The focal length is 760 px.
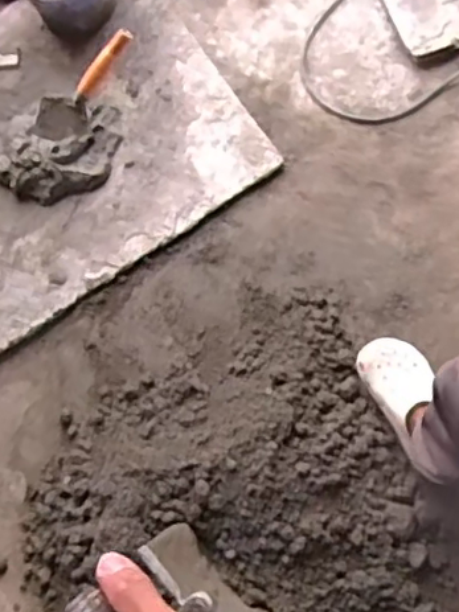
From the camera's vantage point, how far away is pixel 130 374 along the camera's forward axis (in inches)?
53.80

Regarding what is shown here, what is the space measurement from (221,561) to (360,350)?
1.312ft

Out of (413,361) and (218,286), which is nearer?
(413,361)

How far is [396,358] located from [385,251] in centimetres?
22.1

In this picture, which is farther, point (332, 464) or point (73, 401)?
point (73, 401)

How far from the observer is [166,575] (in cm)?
104.5

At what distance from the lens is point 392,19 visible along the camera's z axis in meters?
1.456

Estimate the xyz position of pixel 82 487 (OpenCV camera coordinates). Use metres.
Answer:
(-0.240, 0.301, 1.308)

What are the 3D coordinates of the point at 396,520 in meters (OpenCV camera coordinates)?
(0.273, 0.348, 1.218)

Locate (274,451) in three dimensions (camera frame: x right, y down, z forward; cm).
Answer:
(7.3, 22.6, 118.5)

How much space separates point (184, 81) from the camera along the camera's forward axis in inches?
57.75

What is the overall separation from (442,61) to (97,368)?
866 mm

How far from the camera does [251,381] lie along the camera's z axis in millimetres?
1290

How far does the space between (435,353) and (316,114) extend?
517 mm

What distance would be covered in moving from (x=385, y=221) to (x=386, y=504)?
502mm

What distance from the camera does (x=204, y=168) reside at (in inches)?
56.54

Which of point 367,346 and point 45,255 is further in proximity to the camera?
point 45,255

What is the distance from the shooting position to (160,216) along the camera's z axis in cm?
142.4

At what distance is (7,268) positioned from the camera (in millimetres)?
1443

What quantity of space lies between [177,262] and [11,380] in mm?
366

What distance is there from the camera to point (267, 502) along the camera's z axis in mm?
1174
